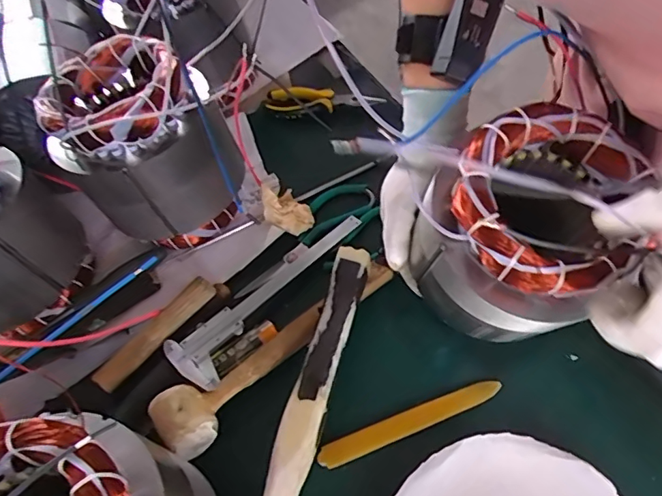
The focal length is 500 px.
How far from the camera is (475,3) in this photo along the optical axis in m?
0.339

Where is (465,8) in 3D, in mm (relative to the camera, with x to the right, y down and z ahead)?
(93, -165, 341)

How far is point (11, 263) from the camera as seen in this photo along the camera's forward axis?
46.9 cm

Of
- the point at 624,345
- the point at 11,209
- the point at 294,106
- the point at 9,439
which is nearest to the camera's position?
the point at 624,345

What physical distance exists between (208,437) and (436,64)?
0.346 meters

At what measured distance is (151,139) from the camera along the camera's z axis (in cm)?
46.1

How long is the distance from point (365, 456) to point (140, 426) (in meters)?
0.200

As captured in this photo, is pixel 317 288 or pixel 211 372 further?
pixel 317 288

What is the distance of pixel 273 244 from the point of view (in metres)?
0.538

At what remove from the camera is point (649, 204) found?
257 mm

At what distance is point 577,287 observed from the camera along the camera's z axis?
0.295 meters

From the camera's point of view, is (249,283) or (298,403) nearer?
(298,403)

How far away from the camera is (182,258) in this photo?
0.563 meters

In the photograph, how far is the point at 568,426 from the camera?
0.407 meters

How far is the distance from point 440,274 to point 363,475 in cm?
17.7

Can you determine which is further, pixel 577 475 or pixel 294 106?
pixel 294 106

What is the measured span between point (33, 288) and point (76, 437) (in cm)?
26.6

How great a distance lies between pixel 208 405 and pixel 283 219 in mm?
201

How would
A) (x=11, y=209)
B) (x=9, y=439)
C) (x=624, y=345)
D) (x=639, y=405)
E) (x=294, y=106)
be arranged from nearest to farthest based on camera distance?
(x=624, y=345) < (x=9, y=439) < (x=639, y=405) < (x=11, y=209) < (x=294, y=106)

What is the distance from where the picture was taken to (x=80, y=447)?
28.3cm

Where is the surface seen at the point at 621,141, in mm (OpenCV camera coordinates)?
(193, -71, 320)

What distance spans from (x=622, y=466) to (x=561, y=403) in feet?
0.208

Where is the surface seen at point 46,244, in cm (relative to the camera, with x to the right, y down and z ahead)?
(-27.7, -0.4, 51.9)
